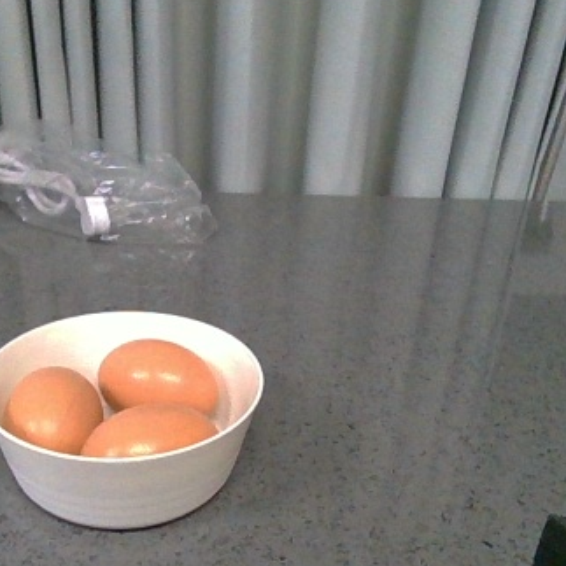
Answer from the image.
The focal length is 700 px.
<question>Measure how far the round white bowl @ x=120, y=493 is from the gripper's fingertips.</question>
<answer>16.1cm</answer>
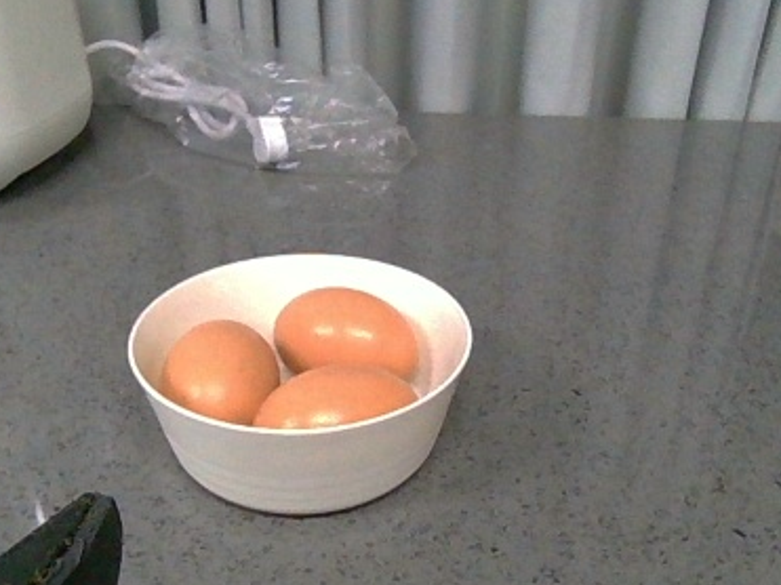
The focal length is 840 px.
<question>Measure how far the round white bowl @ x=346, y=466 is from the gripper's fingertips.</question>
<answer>16.1cm</answer>
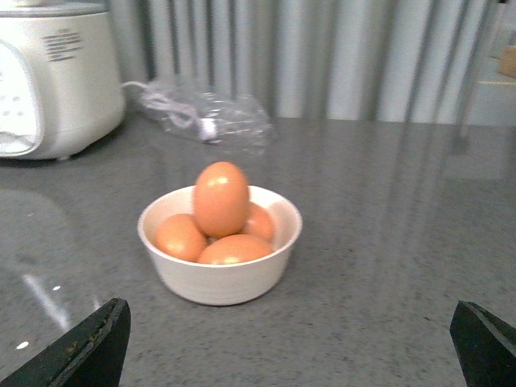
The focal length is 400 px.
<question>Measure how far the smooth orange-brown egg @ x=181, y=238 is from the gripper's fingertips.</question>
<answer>19.4cm</answer>
